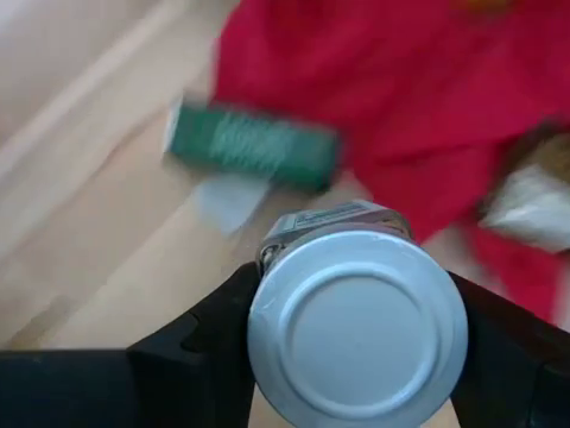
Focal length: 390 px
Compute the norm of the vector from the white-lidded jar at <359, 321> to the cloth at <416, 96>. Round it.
I get 20 centimeters.
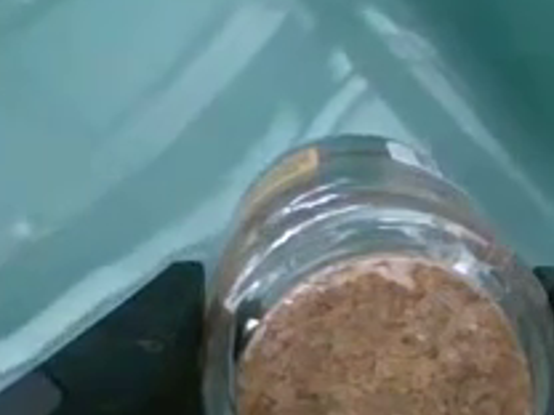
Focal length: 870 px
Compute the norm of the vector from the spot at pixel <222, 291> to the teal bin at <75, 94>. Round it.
I get 9 centimeters.
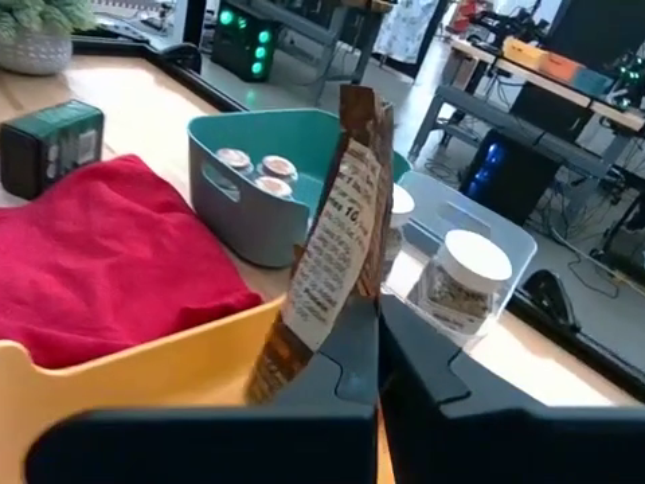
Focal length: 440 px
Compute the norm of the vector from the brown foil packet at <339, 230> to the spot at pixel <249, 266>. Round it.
I get 27 centimeters.
